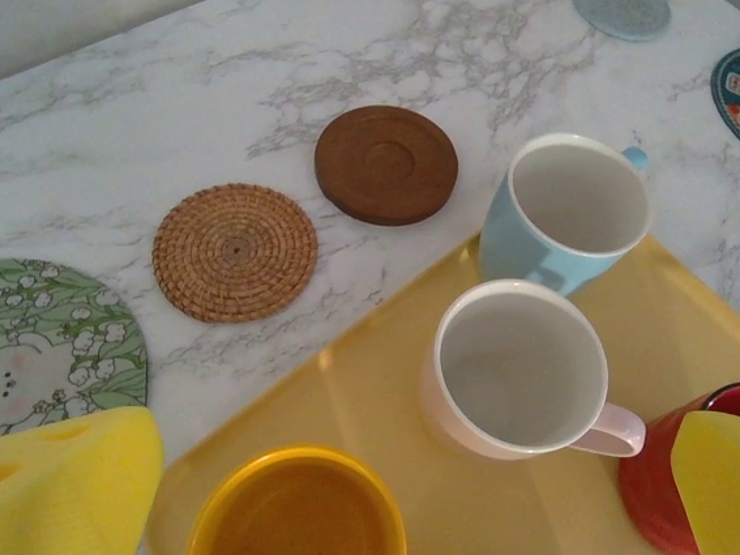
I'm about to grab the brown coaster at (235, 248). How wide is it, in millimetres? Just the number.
106
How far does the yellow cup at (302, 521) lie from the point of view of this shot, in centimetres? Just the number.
27.0
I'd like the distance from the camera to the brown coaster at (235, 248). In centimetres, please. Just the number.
34.5
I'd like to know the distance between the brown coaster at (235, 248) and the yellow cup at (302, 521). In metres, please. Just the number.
0.178
